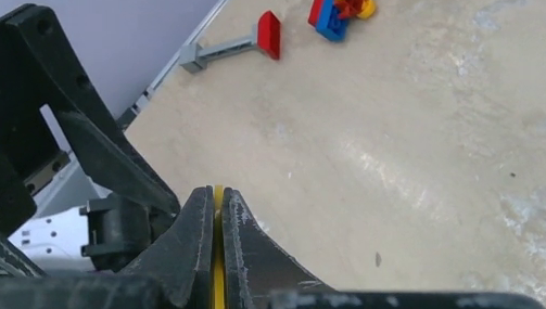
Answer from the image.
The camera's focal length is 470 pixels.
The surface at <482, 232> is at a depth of 18.9 in.
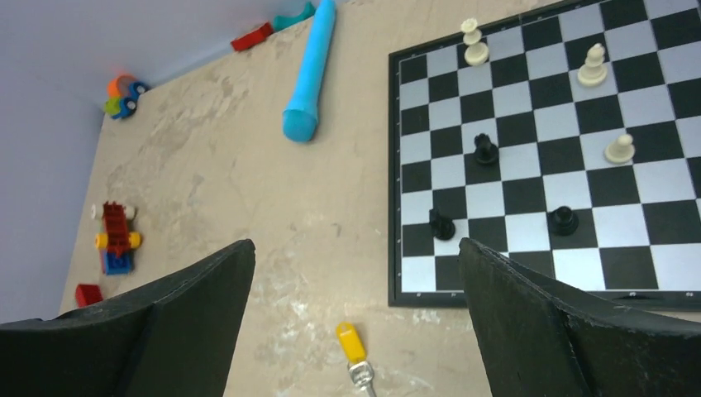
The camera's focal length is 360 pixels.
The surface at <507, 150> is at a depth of 14.3 in.
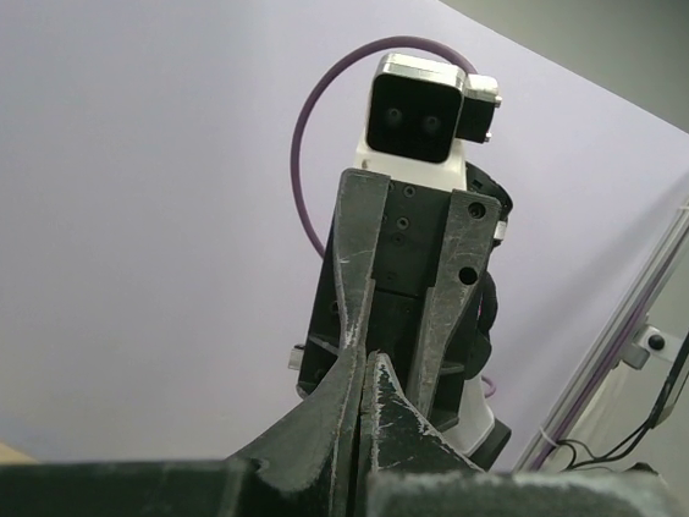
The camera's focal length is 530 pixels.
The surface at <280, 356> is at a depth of 32.6 in.
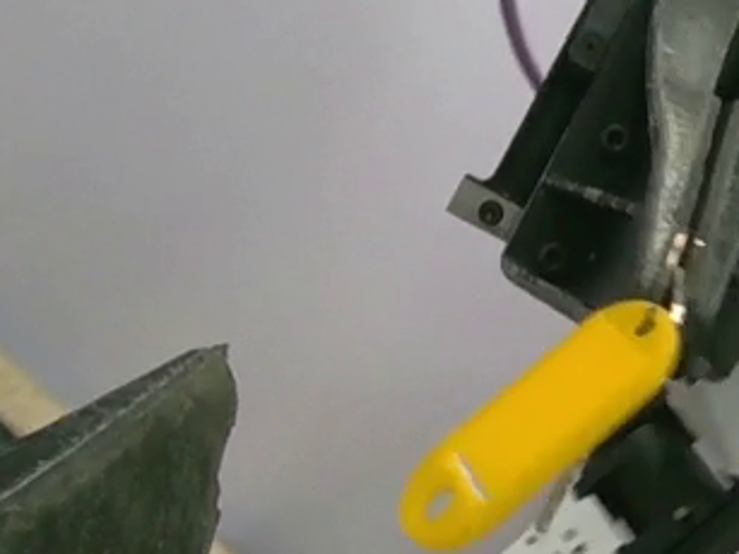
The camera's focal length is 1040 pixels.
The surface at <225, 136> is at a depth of 34.3 in.
